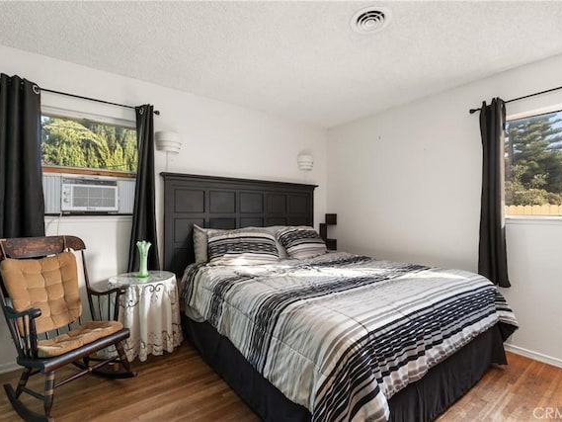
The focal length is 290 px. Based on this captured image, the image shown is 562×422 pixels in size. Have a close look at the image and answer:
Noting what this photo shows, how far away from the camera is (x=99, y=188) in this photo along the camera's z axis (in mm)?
2701

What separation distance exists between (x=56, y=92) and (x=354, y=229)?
139 inches

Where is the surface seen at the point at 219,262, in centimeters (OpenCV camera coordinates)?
(-57, 48, 273)

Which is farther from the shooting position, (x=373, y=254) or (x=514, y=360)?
(x=373, y=254)

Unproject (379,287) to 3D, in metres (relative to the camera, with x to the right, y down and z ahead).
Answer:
(0.68, 0.52, 2.00)

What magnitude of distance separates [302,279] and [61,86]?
2612 mm

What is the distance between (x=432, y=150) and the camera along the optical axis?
3.18 meters

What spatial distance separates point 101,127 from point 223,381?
249 centimetres

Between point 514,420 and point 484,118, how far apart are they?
235 cm

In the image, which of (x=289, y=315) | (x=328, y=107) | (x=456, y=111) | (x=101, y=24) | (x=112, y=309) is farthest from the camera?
(x=328, y=107)

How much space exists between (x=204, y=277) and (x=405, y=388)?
1.65 meters

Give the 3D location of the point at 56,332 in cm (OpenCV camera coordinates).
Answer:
(-184, 100, 241)

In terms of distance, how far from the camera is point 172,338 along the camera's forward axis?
2472 millimetres

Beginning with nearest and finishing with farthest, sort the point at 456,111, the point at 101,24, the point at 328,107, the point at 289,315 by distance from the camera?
the point at 289,315 → the point at 101,24 → the point at 456,111 → the point at 328,107

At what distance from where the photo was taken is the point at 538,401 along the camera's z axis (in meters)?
1.92

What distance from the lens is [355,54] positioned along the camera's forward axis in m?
2.40

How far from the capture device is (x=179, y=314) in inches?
102

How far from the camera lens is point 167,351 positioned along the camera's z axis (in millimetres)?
2457

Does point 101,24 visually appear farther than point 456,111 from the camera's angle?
No

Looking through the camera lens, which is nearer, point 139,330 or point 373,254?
point 139,330

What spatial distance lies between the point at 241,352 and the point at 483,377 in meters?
1.85

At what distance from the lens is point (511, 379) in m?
2.17

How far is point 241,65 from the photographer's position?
260cm
